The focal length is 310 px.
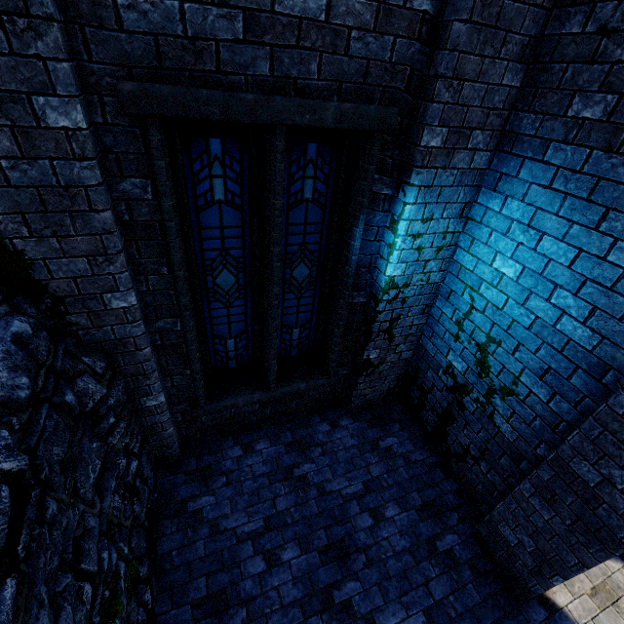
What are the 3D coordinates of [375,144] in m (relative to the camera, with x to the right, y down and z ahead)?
(0.63, -1.65, 3.08)

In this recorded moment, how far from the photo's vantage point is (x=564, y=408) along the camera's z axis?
127 inches

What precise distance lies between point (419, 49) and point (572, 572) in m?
5.20

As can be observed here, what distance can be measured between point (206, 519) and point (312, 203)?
4.28m

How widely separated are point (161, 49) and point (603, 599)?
24.0 feet

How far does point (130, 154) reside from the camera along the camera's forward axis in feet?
8.31

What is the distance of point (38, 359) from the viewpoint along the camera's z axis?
2.45 metres

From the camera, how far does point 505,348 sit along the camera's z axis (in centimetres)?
375

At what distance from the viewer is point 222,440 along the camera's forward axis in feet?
16.4

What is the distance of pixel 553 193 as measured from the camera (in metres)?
3.04

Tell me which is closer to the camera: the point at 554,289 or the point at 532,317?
the point at 554,289

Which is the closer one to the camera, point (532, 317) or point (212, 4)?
point (212, 4)

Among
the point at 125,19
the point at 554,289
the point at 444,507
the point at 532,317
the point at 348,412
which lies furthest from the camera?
the point at 348,412

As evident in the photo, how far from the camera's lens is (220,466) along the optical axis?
4668 mm

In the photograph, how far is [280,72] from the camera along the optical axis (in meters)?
2.56

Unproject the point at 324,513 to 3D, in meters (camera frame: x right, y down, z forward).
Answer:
(0.17, 2.77, 4.30)

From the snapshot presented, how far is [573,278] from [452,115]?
194cm

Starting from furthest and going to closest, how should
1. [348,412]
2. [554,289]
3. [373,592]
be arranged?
[348,412], [373,592], [554,289]

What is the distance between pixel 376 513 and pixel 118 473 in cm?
333

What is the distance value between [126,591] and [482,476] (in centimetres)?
435

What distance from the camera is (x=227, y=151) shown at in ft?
10.1

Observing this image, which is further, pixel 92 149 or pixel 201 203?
pixel 201 203

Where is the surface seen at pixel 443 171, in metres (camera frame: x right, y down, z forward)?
(1.40, -1.51, 3.33)
